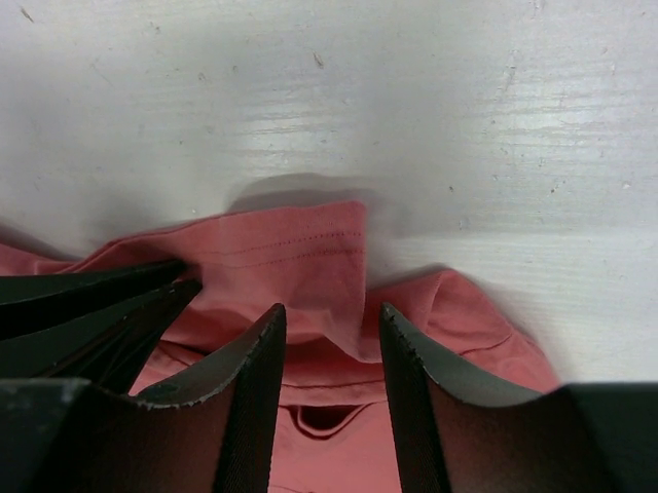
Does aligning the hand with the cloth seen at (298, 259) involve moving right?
No
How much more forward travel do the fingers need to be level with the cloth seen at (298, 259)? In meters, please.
Around 0.021 meters forward.
